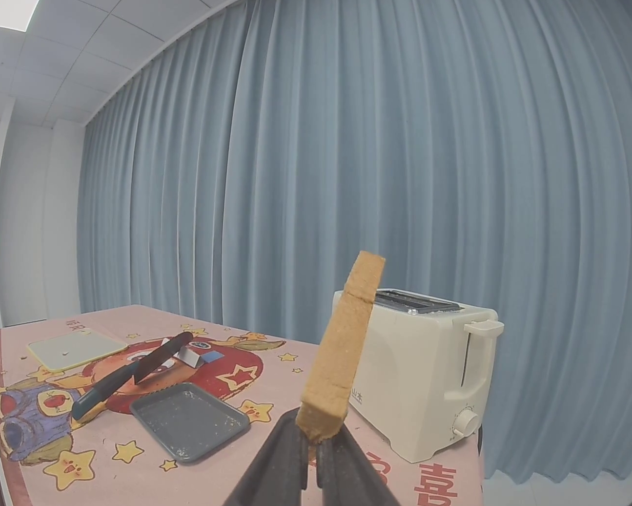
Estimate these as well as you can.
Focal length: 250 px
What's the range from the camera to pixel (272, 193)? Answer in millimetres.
1256
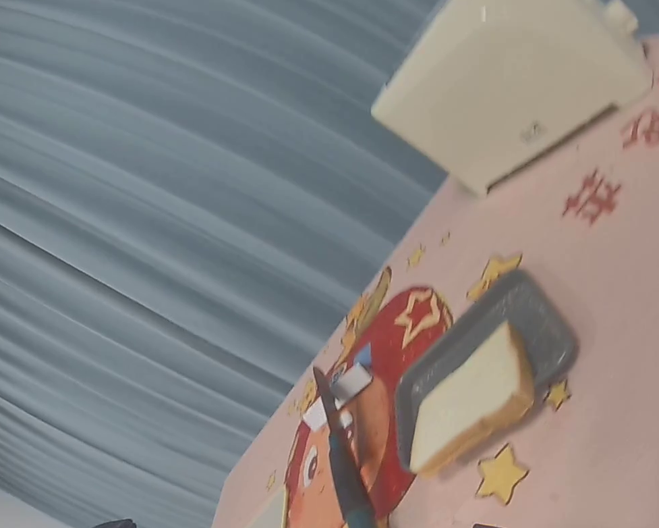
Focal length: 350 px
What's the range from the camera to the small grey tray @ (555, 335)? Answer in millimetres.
193
